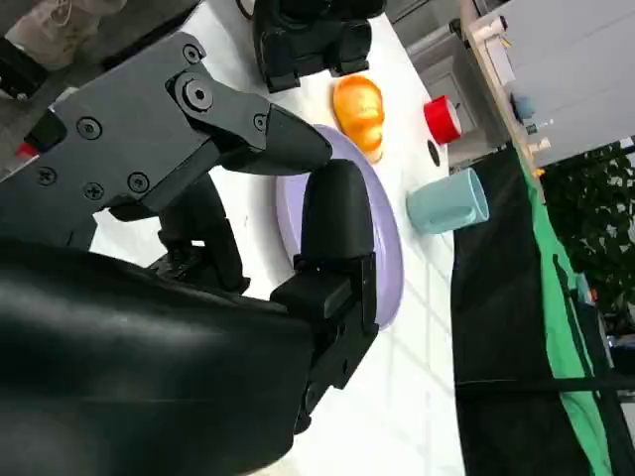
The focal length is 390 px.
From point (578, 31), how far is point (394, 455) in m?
2.468

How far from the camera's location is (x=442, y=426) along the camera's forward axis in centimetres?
44.3

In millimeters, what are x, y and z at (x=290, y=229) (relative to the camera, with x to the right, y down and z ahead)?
(-20, -9, 285)

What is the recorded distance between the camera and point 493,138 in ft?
7.367

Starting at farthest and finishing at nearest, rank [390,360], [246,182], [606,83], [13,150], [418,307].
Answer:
[606,83] > [13,150] > [418,307] > [390,360] > [246,182]

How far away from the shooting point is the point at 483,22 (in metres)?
2.010

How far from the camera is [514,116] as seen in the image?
2.204m

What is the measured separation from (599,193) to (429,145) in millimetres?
3909

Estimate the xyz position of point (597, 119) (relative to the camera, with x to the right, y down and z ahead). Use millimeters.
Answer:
(1619, -710, 2224)

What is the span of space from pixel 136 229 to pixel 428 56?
2316 millimetres

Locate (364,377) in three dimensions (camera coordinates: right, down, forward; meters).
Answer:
(0.042, 0.121, 0.346)

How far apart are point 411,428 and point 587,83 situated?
2479 mm

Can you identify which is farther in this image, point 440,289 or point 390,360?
point 440,289

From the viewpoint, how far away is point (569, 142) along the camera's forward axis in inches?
92.38

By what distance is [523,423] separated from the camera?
715mm

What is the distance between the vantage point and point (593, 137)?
7.518ft

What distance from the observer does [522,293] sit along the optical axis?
86.1 cm

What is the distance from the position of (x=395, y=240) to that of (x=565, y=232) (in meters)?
4.234

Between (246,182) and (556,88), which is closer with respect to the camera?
(246,182)

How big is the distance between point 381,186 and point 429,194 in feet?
0.456

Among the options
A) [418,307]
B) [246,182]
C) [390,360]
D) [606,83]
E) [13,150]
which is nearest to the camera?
[246,182]

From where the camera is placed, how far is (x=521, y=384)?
0.734 meters

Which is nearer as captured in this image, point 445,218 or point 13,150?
point 445,218
